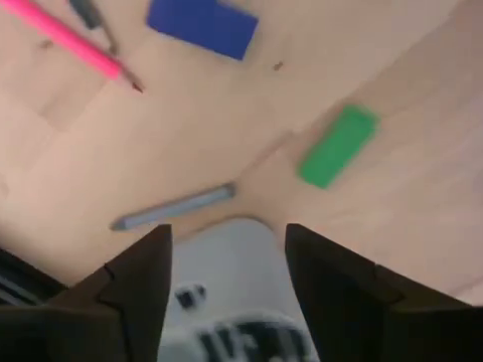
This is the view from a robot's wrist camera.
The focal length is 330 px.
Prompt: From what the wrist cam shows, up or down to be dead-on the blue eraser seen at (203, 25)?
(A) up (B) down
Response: A

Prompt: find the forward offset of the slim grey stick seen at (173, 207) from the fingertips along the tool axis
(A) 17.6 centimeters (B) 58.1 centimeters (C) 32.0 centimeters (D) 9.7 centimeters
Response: D

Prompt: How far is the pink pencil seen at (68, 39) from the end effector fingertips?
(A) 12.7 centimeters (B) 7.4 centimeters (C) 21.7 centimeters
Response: A

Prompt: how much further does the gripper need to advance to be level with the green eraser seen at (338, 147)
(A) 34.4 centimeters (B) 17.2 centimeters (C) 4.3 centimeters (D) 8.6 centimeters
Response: D

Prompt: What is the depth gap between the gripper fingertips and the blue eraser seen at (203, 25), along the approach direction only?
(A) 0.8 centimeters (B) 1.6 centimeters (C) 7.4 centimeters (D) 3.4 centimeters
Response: C

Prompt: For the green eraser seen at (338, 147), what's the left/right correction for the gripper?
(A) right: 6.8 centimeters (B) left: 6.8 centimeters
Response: A

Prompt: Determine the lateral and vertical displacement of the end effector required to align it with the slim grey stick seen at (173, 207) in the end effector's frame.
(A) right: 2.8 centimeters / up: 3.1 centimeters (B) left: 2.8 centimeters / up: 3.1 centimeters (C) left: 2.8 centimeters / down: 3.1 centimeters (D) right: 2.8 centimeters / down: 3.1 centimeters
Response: C

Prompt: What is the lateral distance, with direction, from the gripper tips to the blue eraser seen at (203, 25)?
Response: Left: 0.9 centimeters

